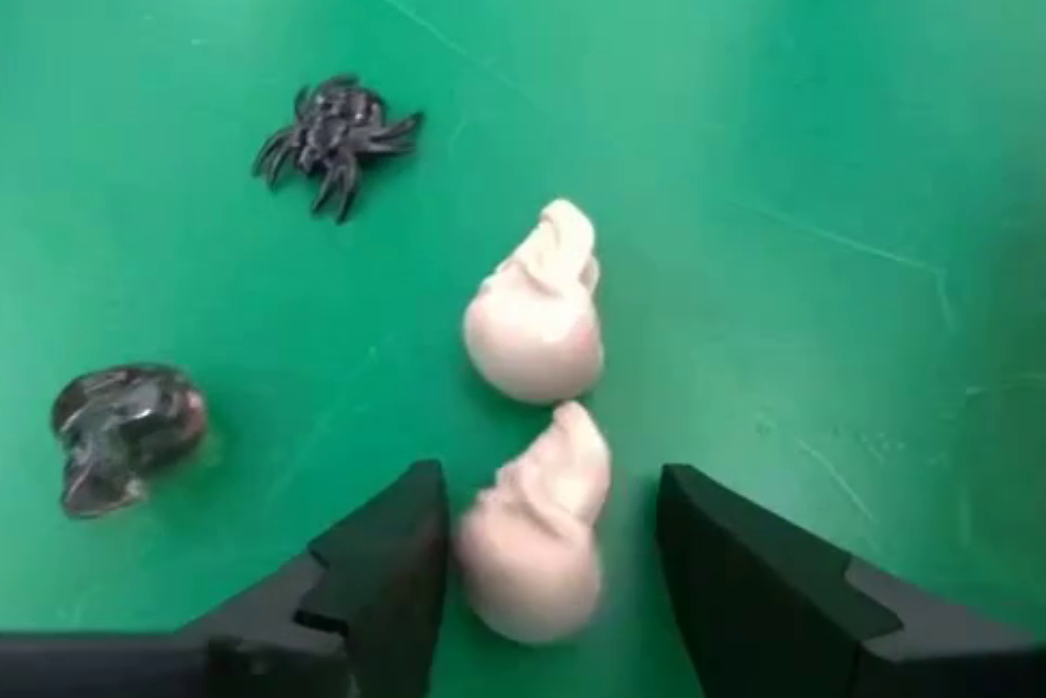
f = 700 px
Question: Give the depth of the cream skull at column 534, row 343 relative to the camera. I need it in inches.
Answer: about 4.0 inches

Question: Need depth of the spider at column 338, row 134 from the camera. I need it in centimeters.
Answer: about 13.4 centimeters

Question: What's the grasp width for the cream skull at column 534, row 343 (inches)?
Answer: about 0.7 inches

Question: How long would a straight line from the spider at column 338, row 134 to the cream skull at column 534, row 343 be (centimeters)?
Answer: about 6.4 centimeters

